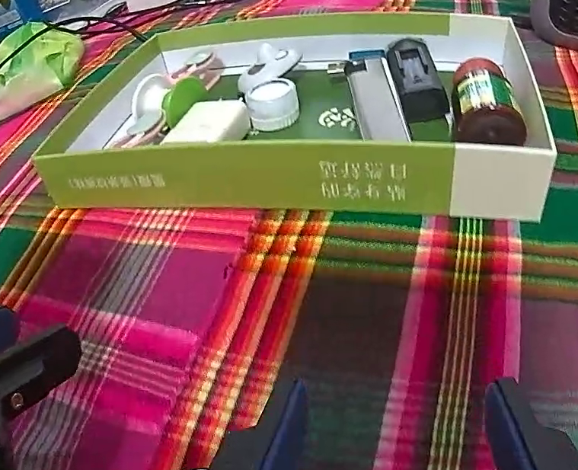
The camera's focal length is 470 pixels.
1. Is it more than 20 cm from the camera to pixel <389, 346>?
Nope.
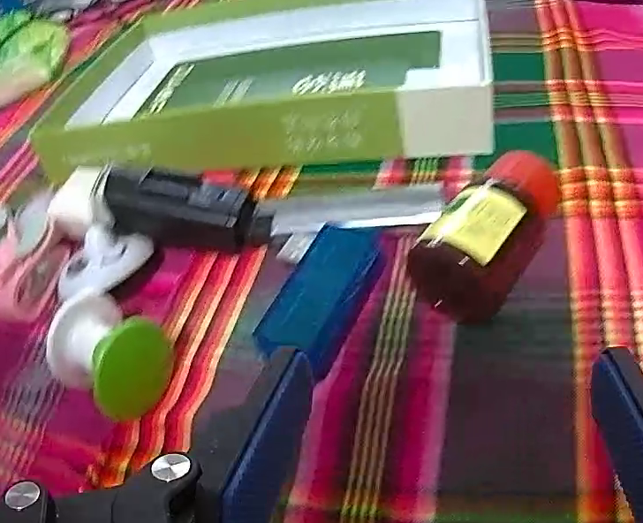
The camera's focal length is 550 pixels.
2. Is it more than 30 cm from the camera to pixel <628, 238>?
Nope.
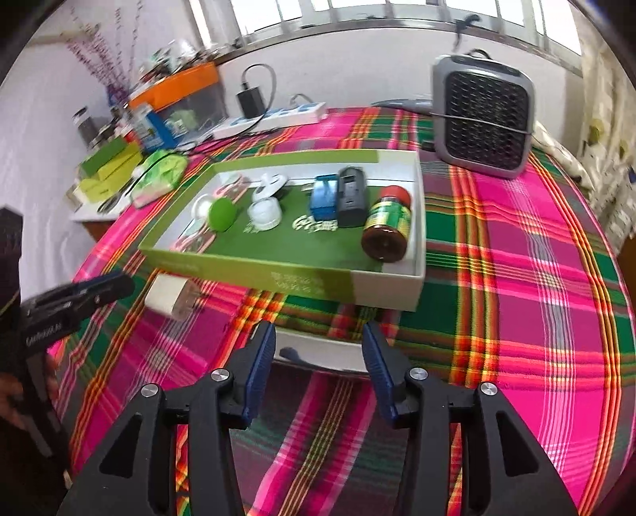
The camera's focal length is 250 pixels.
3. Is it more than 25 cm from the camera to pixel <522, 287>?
Nope.
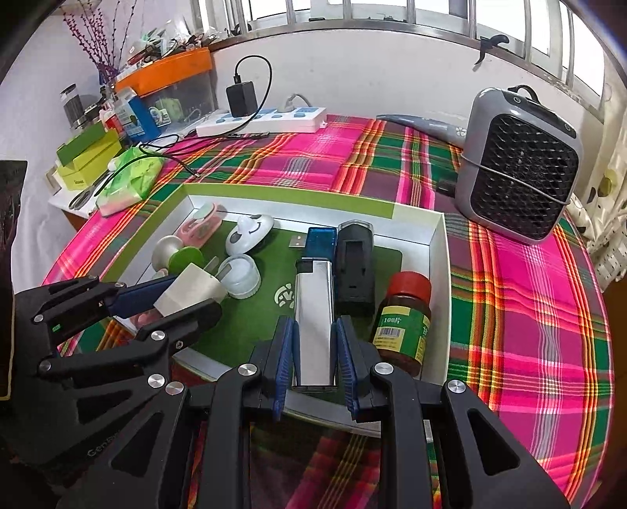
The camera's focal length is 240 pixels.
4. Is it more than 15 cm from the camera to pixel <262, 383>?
Nope.
